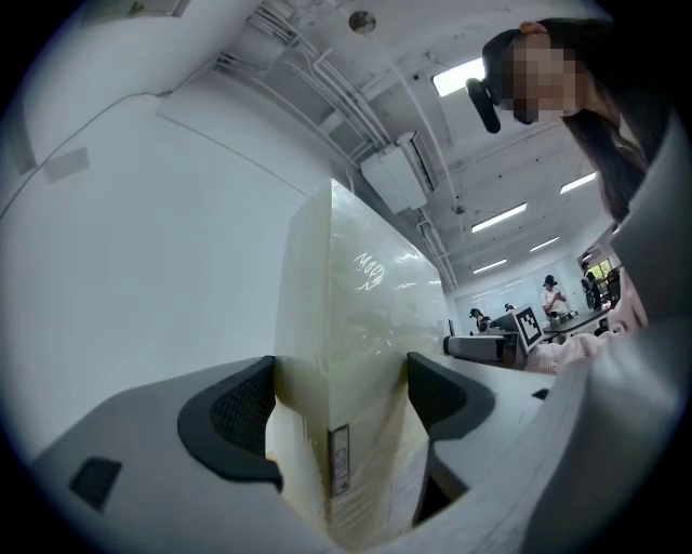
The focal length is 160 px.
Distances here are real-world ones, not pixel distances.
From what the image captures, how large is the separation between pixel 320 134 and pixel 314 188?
32.31 inches

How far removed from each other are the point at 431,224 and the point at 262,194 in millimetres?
2621

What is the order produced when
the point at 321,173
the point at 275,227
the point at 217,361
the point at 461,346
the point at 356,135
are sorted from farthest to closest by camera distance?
1. the point at 356,135
2. the point at 321,173
3. the point at 275,227
4. the point at 217,361
5. the point at 461,346

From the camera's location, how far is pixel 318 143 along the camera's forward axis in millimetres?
1480

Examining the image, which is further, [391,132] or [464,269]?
[464,269]

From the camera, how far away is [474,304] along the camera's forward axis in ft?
18.273

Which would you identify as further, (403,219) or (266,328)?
(403,219)

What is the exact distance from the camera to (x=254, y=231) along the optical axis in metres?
0.685

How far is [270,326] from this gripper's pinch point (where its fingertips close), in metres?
0.608

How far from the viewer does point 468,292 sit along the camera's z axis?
5.831 metres

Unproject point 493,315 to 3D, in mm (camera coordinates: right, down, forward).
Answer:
(5777, 1542, 5011)

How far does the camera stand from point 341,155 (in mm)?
1588

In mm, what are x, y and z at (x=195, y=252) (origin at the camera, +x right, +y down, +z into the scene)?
(-537, -84, 457)

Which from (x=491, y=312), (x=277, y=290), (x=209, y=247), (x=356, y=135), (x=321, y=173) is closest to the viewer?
(x=209, y=247)

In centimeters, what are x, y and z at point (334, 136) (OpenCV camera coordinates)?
(-12.8, -158.2, 151.9)

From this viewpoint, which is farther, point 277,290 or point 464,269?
point 464,269

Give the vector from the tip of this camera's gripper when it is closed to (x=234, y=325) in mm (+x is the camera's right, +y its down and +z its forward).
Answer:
(-404, 121, 391)

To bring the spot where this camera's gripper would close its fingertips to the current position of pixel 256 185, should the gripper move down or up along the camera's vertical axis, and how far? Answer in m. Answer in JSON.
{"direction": "up", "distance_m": 0.546}

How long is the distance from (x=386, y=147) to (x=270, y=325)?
6.745 ft

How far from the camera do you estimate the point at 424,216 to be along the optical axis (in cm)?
234.9

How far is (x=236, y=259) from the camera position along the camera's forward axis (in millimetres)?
581

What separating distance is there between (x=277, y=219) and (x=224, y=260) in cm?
37.7

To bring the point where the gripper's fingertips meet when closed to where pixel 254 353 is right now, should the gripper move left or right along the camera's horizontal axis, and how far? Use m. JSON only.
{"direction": "left", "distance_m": 0.343}

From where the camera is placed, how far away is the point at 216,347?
429 millimetres

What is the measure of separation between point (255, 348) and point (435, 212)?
4196 mm

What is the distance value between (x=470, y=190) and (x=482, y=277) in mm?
4437

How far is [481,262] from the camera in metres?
5.162
